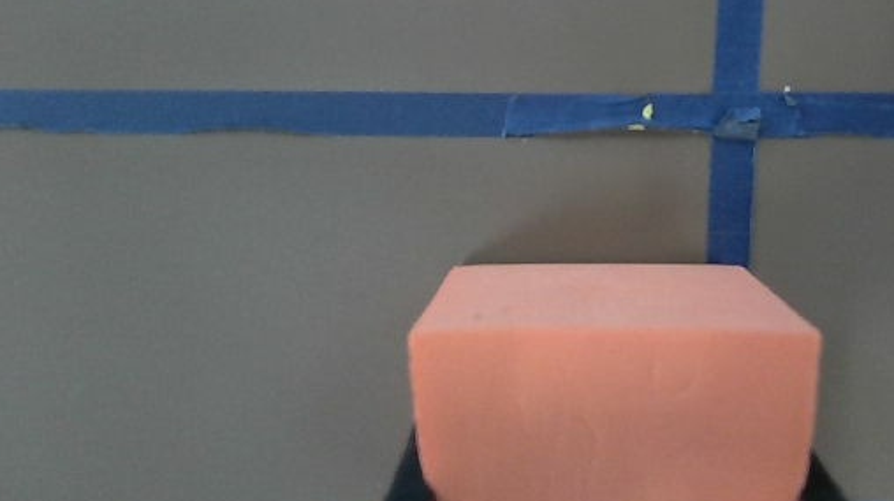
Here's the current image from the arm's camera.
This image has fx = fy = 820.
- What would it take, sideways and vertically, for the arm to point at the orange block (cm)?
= 0.0 right / 2.1 up
